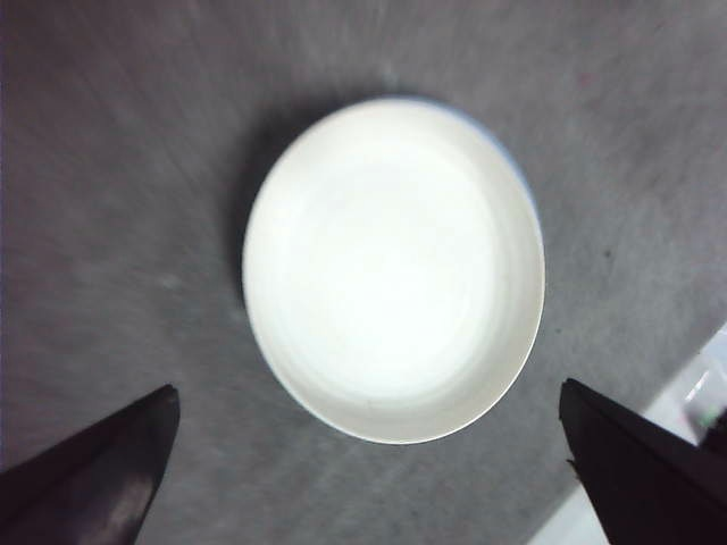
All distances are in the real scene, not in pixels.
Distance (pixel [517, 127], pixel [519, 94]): 0.9 inches.
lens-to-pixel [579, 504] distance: 15.8 inches.
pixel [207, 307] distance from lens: 12.1 inches.
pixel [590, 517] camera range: 15.9 inches.
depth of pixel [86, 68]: 11.1 inches.
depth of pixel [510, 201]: 13.8 inches.
